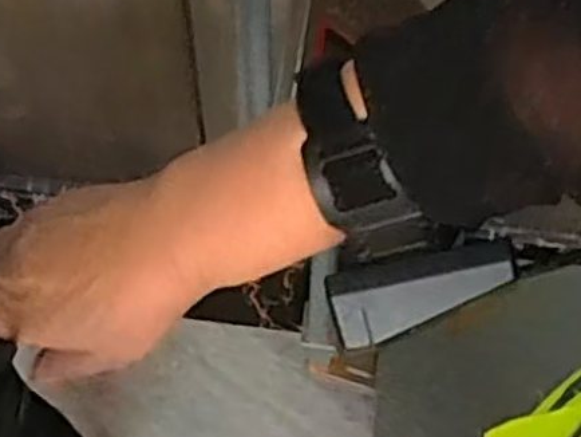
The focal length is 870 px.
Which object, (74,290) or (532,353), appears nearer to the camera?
(74,290)

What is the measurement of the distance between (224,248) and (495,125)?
0.363 feet

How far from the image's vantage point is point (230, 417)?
1278 mm

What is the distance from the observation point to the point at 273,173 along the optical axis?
32.4 centimetres

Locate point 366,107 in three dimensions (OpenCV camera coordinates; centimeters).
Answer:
(2.6, -3.9, 31.0)

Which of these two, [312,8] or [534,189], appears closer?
[534,189]

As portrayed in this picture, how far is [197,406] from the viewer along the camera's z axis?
1.286 meters

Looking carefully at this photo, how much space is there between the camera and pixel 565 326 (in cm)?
109.5

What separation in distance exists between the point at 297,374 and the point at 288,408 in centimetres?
5.1

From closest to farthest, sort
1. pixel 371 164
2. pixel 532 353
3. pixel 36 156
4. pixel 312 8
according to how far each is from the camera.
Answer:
pixel 371 164
pixel 312 8
pixel 532 353
pixel 36 156

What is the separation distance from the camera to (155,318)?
356mm

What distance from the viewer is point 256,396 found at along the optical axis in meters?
1.292

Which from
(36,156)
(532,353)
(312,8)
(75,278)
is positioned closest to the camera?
(75,278)

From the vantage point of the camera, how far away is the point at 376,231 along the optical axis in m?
0.328

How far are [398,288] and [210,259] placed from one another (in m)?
0.073

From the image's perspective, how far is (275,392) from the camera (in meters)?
1.296

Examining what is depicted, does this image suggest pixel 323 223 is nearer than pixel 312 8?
Yes

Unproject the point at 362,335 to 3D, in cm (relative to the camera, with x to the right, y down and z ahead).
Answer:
(2.6, 4.4, 32.9)

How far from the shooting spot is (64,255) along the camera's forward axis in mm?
354

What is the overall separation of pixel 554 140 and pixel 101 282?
0.180 meters

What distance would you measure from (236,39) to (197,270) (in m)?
0.648

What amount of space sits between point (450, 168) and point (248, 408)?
1.026 m

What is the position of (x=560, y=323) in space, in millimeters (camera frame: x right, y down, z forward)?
(326, 128, 1095)
